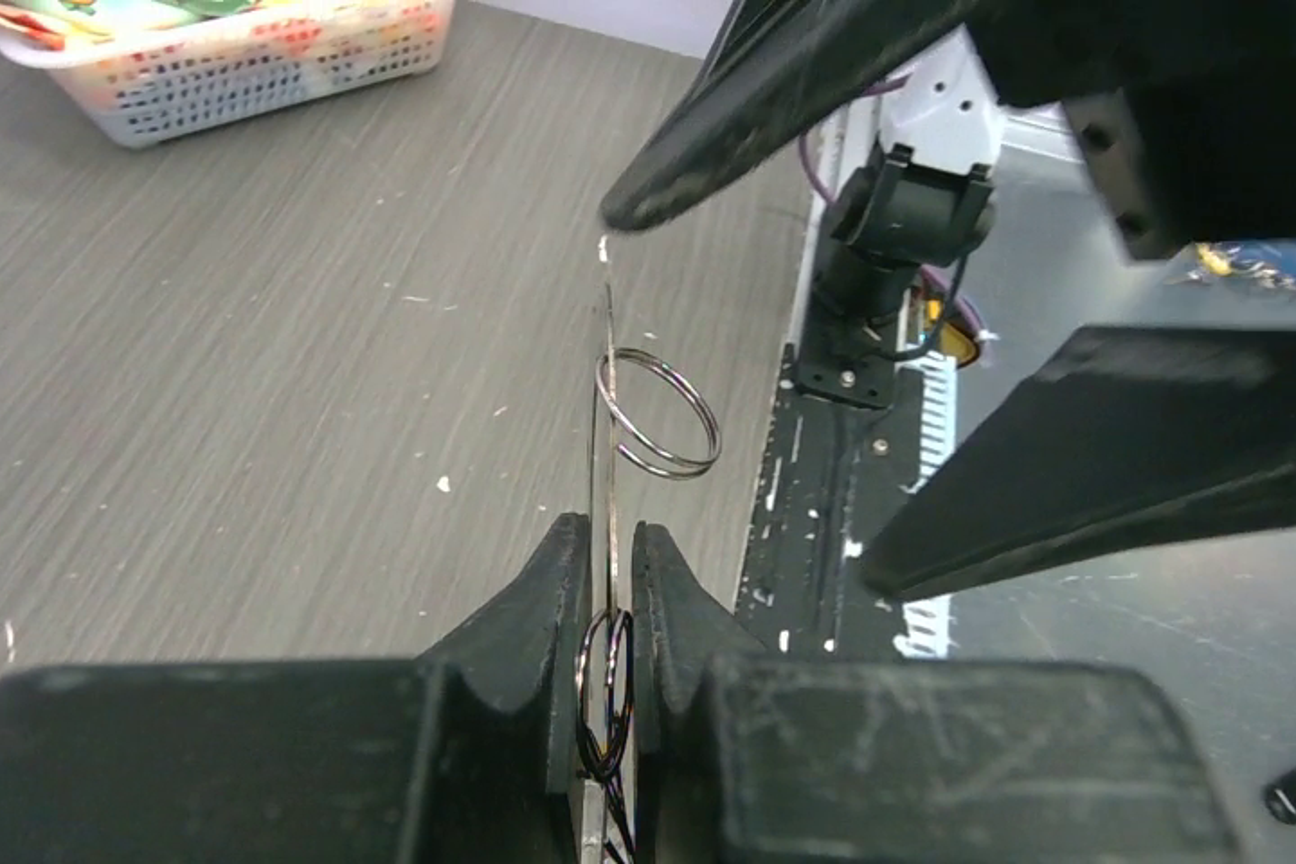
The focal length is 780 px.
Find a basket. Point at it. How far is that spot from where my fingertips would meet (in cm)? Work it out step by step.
Where the fingertips would meet: at (605, 530), depth ≈ 14.9 cm
Basket: at (161, 85), depth ≈ 56.2 cm
Forward = object depth - fingertip depth = 56.2 - 14.9 = 41.3 cm
Right of the fingertips ≈ -33.2 cm
Down from the fingertips ≈ -27.5 cm
Straight-line distance = sqrt(forward^2 + right^2 + down^2) = sqrt(41.3^2 + (-33.2)^2 + (-27.5)^2) = 59.7 cm
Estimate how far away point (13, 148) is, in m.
0.596
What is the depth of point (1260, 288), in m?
0.661
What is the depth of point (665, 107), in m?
0.711
